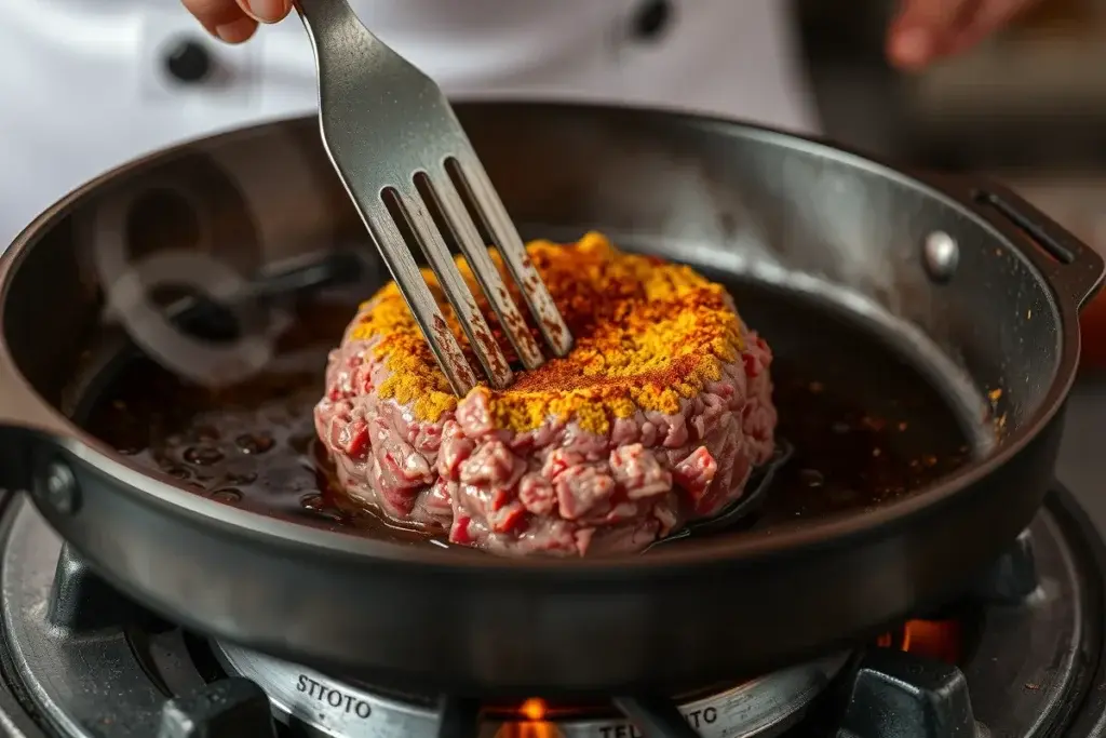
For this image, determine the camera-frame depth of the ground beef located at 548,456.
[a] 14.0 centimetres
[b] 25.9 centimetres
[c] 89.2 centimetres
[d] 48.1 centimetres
[d]
